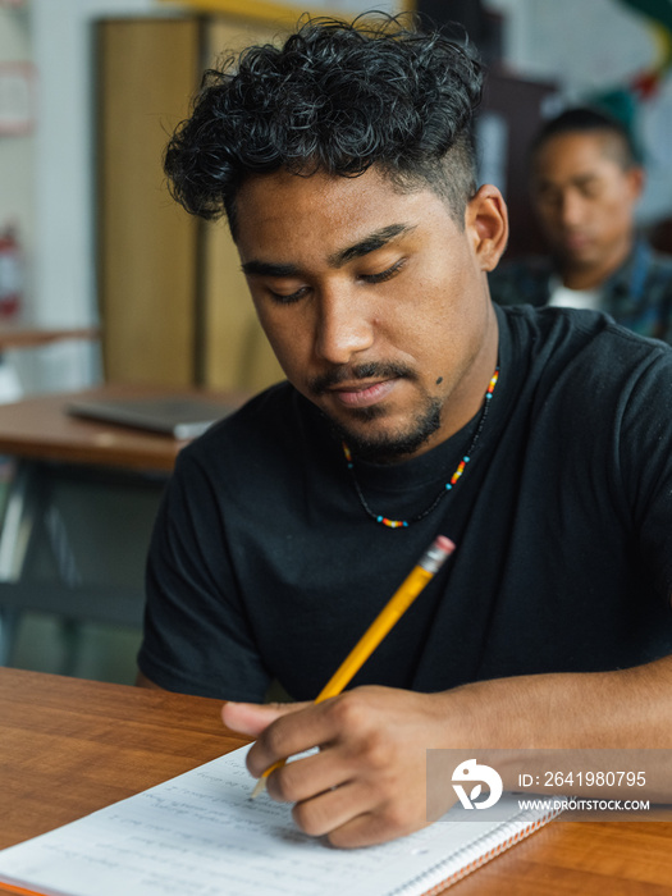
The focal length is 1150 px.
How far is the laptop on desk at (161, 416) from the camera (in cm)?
221.9
